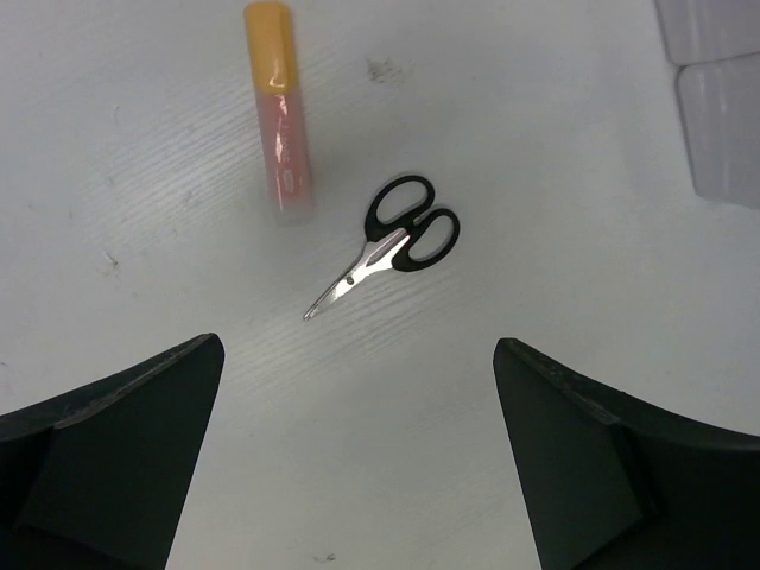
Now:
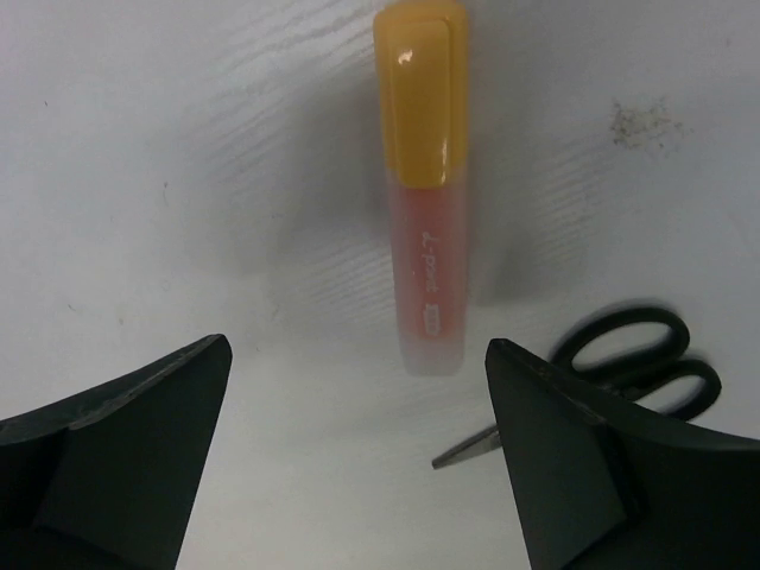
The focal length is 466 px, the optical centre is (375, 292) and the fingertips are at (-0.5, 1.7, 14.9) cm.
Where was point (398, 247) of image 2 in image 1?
[264, 134]
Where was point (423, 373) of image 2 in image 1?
[288, 224]
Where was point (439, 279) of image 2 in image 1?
[290, 152]
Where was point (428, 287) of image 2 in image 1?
[284, 158]
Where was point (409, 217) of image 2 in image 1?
[268, 113]
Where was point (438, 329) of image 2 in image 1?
[293, 187]
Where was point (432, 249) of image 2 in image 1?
[284, 133]
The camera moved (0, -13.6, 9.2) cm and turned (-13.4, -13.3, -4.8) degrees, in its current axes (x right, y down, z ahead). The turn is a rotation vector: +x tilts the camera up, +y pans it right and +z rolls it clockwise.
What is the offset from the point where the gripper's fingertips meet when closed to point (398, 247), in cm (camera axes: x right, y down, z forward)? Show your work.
In image 1: (264, 134)
Lens distortion: small
Corrected for the turn = (264, 134) rotated by (13.4, 13.3, 4.8) degrees = (388, 0)
Parallax in y = 0 − 247 = -247 px
Pixels from centre = 0 − 292 = -292 px
Depth = (focal length × move down − pixels from centre × move ahead) / parallax = (466 × (-13.6) − (-292) × 9.2) / (-247) = (-6337.6 − (-2686.4)) / (-247) = -3651.2 / (-247) = 14.8 cm
Right of the camera = (x − centre x) × depth / focal length = (398 − 375) × 14.8 / 466 = 0.7 cm
Down from the camera = (y − centre y) × depth / focal length = (247 − 292) × 14.8 / 466 = -1.4 cm
Offset = (right, down, depth) − fingertips = (0.7, -1.4, 14.8) − (-0.5, 1.7, 14.9) = (1.2, -3.1, -0.1) cm
Would closing now pinch that exact spot? no
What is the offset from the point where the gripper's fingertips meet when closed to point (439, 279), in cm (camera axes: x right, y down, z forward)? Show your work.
In image 1: (290, 152)
Lens distortion: small
Corrected for the turn = (290, 152) rotated by (13.4, 13.3, 4.8) degrees = (414, 21)
Parallax in y = 21 − 279 = -258 px
Pixels from centre = 21 − 292 = -271 px
Depth = (focal length × move down − pixels from centre × move ahead) / parallax = (466 × (-13.6) − (-271) × 9.2) / (-258) = (-6337.6 − (-2493.2)) / (-258) = -3844.4 / (-258) = 14.9 cm
Right of the camera = (x − centre x) × depth / focal length = (439 − 375) × 14.9 / 466 = 2.0 cm
Down from the camera = (y − centre y) × depth / focal length = (279 − 292) × 14.9 / 466 = -0.4 cm
Offset = (right, down, depth) − fingertips = (2.0, -0.4, 14.9) − (-0.5, 1.7, 14.9) = (2.5, -2.1, 0.0) cm
Would closing now pinch that exact spot? no
